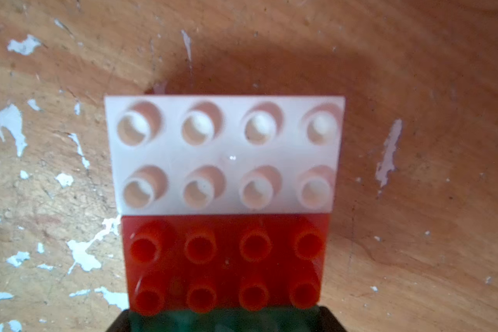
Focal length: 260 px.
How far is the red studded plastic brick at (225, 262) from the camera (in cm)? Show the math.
True span ≈ 2.9 cm
Opposite edges: (225, 215), (226, 307)
Span in pixels = √((226 − 225)² + (307 − 215)²) = 92 px
Distance from the camera = focal length × true span ÷ span in pixels = 260 × 2.9 ÷ 92 = 8.2 cm
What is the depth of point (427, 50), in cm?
10.5
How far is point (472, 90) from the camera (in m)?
0.11
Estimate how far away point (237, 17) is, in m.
0.10
